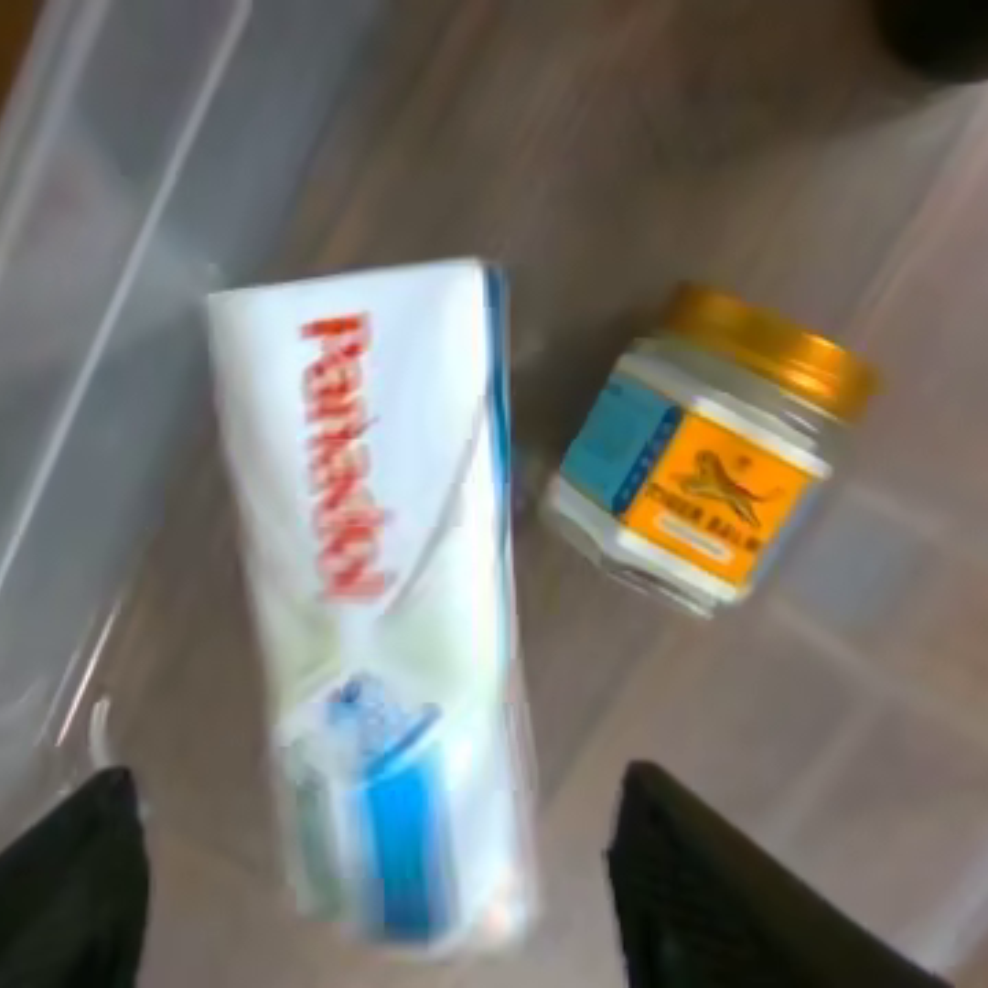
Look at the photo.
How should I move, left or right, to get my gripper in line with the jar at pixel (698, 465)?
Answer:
Right.
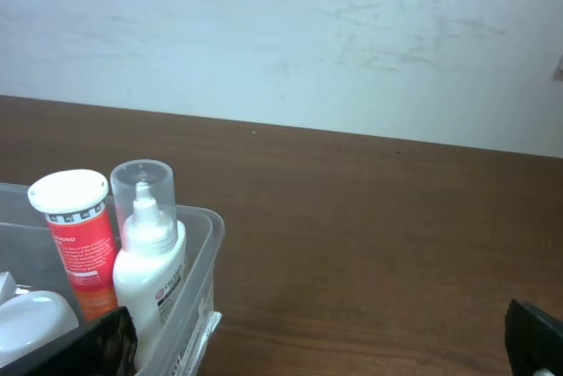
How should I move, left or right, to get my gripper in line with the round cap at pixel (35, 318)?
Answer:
Left.
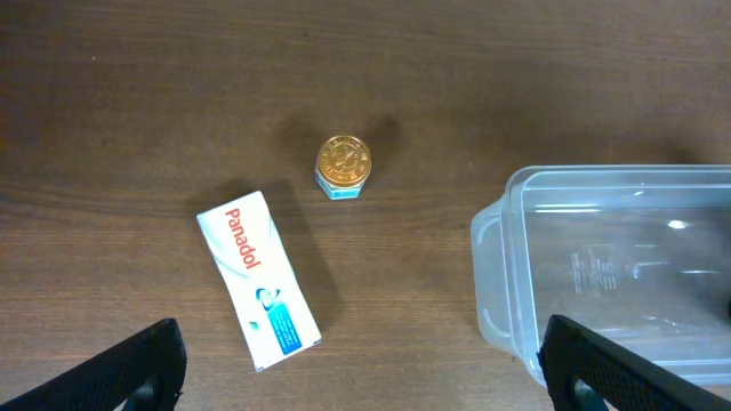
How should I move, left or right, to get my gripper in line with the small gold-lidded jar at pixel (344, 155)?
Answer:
Left.
